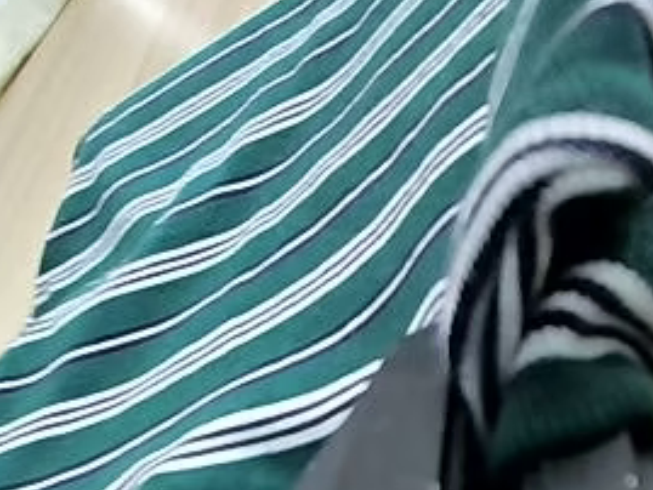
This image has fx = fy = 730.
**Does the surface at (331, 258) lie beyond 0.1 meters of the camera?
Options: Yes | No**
Yes

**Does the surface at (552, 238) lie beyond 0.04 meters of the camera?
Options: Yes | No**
Yes

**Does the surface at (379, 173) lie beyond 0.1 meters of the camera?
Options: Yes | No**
Yes

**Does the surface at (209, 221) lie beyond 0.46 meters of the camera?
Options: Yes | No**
No

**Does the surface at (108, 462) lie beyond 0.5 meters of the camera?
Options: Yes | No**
No

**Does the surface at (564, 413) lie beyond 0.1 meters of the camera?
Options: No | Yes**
No

